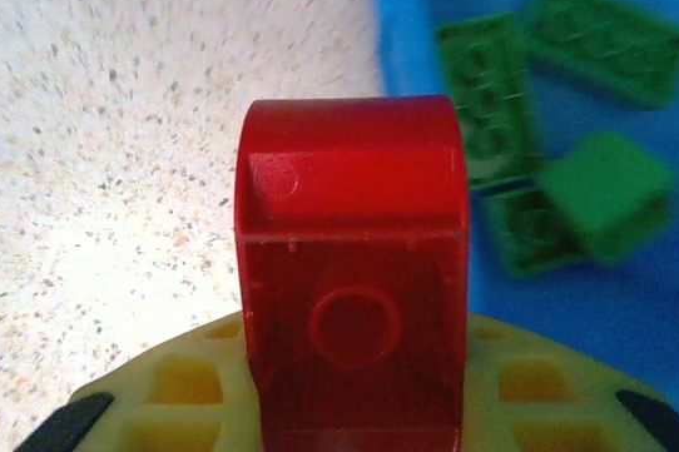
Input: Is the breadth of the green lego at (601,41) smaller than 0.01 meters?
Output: No
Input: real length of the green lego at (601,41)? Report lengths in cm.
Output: Looks like 6.3 centimeters.
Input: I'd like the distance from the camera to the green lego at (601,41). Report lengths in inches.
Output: Maybe 7.5 inches.
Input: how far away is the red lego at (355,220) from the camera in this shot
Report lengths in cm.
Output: The camera is 6.5 centimeters from the red lego at (355,220).
